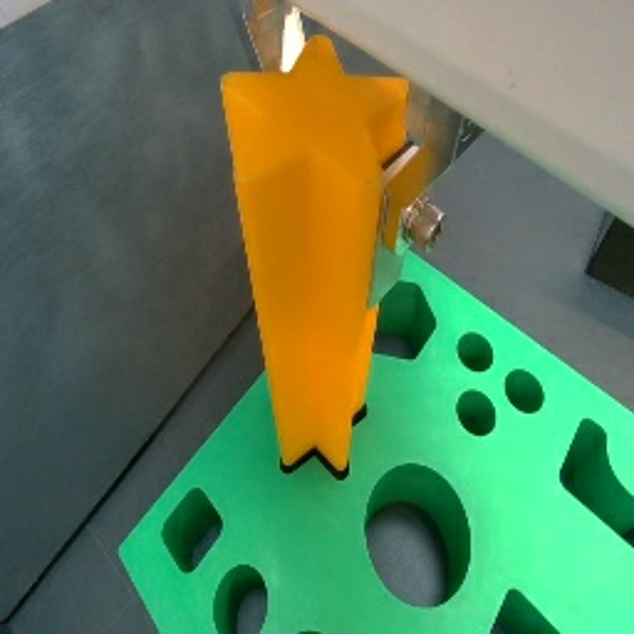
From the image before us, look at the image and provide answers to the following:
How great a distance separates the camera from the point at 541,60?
6.0 centimetres

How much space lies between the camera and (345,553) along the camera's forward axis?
19.2cm

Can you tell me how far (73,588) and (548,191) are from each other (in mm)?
454

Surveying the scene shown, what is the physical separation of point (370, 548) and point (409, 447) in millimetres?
59

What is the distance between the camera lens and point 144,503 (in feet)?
0.853

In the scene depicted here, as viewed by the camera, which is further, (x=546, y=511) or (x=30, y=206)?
(x=30, y=206)

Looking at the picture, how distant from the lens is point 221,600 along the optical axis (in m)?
0.197

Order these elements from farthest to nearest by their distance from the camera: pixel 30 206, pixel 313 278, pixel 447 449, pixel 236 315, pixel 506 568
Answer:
pixel 236 315 > pixel 30 206 > pixel 447 449 > pixel 506 568 > pixel 313 278

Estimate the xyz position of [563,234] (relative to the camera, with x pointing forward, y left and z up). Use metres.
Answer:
(0.343, -0.227, 0.057)

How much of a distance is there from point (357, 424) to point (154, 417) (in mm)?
149

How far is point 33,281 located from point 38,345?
3.0cm

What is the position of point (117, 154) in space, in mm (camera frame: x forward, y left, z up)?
(268, 134, 86)

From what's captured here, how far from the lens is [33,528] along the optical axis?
9.33 inches

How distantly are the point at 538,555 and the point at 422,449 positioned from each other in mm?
64

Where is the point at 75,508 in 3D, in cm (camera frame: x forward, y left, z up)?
(24.9, 15.2, -9.2)

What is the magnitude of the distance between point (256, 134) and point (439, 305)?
18.4cm

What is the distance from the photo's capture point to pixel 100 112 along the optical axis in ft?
0.862

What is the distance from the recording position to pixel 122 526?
25.4 cm

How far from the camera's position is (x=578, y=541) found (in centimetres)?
18.7

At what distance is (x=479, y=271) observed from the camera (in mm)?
330

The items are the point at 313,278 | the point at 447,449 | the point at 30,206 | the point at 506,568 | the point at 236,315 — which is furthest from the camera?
the point at 236,315

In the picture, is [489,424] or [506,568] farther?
[489,424]

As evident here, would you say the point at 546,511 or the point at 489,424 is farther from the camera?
the point at 489,424
